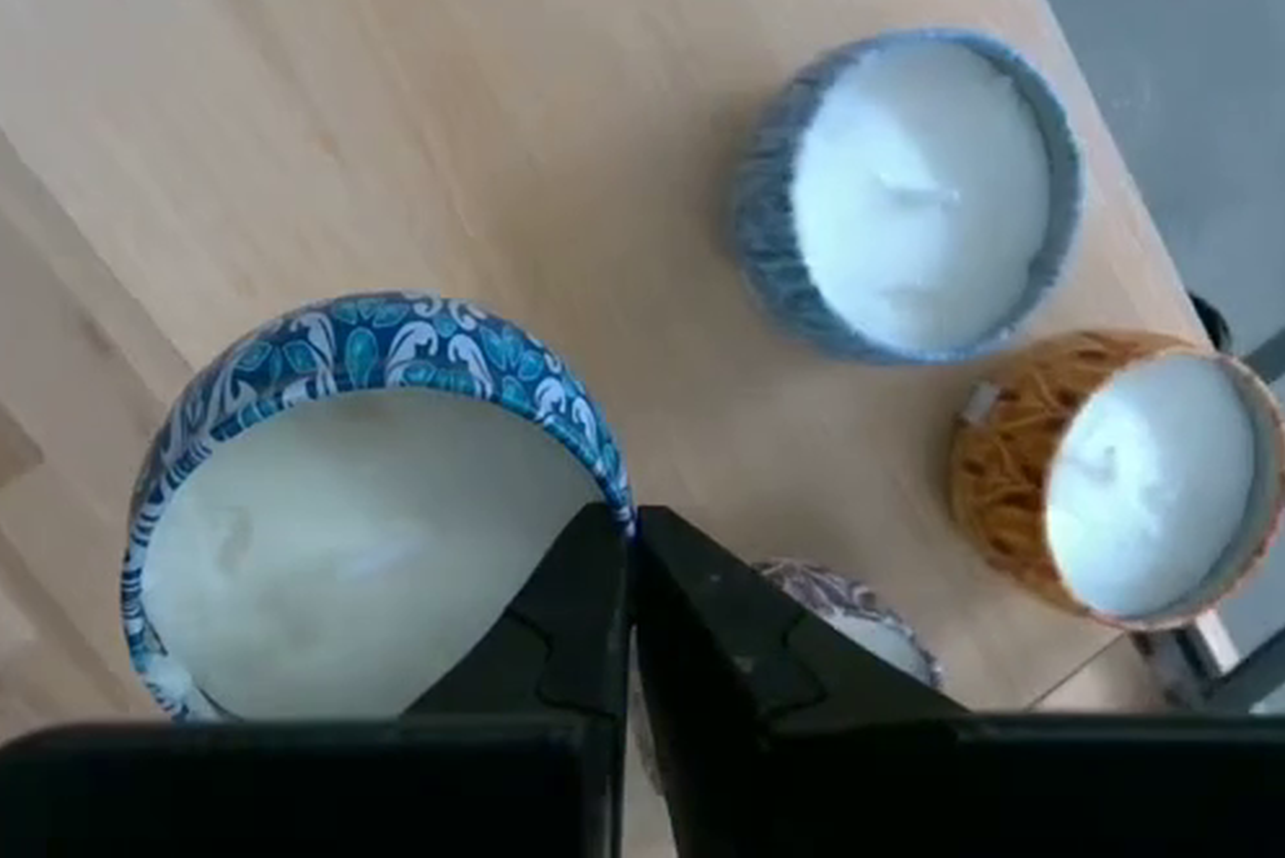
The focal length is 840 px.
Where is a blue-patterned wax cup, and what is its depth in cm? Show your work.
Location: (765, 226)
Endpoints: (731, 197), (1081, 197)
Size in the image = 1081 − 731 = 350 px
Actual size ≈ 6.3 cm
Depth = focal length × actual size ÷ size in the image = 840 × 6.3 ÷ 350 = 15.1 cm
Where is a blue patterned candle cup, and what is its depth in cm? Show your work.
Location: (379, 454)
Endpoints: (136, 666), (547, 350)
Size in the image = √((547 − 136)² + (666 − 350)²) = 518 px
Actual size ≈ 6.1 cm
Depth = focal length × actual size ÷ size in the image = 840 × 6.1 ÷ 518 = 9.9 cm
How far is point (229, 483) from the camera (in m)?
0.10
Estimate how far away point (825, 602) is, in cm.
15.9
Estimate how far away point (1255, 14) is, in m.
1.22
